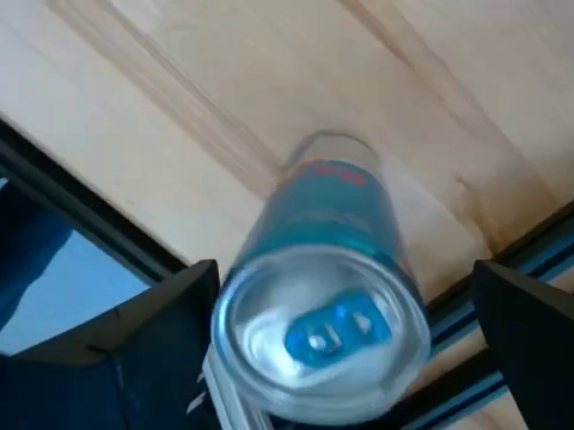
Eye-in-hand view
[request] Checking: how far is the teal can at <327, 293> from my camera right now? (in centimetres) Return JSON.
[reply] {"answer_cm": 8.5}
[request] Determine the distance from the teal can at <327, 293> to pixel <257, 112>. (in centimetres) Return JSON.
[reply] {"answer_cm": 14.7}
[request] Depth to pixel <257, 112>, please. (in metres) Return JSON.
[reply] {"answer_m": 0.210}
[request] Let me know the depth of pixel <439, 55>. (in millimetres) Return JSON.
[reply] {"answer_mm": 184}
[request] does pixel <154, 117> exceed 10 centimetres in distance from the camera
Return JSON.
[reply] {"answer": true}
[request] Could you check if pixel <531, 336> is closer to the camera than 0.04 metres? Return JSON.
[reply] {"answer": false}
